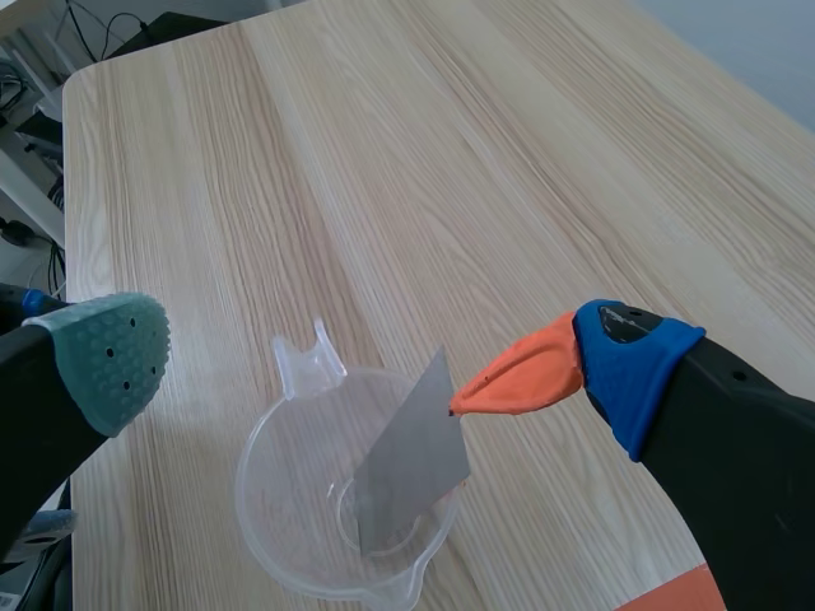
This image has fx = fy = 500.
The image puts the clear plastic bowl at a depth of 0.288 meters.
